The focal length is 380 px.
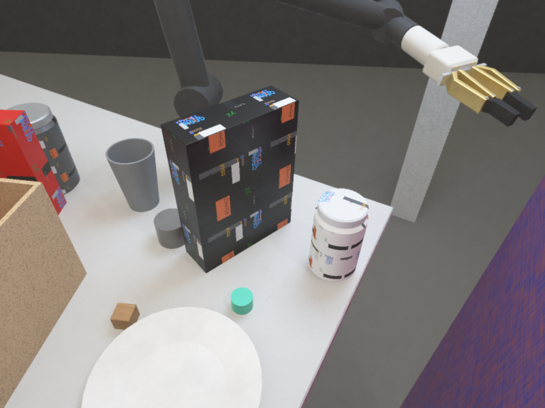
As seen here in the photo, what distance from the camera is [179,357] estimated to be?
0.458 meters

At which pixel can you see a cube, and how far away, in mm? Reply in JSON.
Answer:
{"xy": [125, 315], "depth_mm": 476}

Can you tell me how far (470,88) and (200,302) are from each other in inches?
19.71

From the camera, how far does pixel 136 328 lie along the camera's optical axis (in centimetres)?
47.3

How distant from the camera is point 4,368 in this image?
41.1 centimetres

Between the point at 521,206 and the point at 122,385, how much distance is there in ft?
7.252

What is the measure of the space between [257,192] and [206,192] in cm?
9.2

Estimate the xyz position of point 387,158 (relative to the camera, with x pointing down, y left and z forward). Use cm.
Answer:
(-28.0, -70.9, 234.9)

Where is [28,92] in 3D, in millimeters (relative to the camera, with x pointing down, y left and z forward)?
(-289, 629, 980)

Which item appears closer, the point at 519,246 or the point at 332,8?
the point at 519,246

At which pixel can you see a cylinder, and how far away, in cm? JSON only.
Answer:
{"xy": [242, 300], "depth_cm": 49.9}

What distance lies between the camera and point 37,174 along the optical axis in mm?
583

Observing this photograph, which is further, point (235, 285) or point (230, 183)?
point (235, 285)

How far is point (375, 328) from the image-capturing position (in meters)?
1.484

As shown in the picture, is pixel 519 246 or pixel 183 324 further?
pixel 519 246

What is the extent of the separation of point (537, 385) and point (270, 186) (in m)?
0.367

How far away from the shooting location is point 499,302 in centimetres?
51.3

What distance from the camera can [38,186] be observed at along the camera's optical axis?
0.435 meters

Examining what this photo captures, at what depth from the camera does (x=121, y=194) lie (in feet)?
2.253

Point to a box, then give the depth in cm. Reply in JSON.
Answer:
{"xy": [233, 173], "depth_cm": 48.1}
